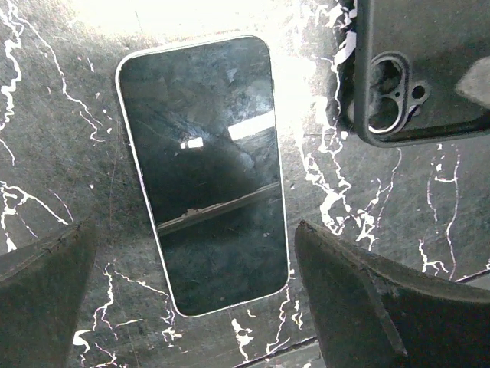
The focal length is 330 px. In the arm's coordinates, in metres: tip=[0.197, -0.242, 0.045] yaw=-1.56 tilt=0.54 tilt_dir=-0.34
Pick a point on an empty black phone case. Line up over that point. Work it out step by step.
Empty black phone case: at (428, 73)
Where the gripper would land: (184, 201)
Offset right in the picture ~ 0.127 m
Offset up in the picture ~ 0.065 m
Picture right, in the arm's axes = (cos(yaw), sin(yaw)) = (cos(-1.56), sin(-1.56)) = (0.011, -1.000)
Picture up, in the arm's axes = (-sin(yaw), cos(yaw)) = (1.000, 0.011)
Move = offset right * picture right + offset up * picture up = 0.127 * (0.011, -1.000) + 0.065 * (1.000, 0.011) = (0.066, -0.126) m
New position = tip + move = (0.197, -0.242) + (0.066, -0.126) = (0.263, -0.368) m
Length of the move = sqrt(0.066**2 + (-0.126)**2) = 0.142 m
Lined up to begin with (within 0.02 m)? 0.142 >= 0.02, so no
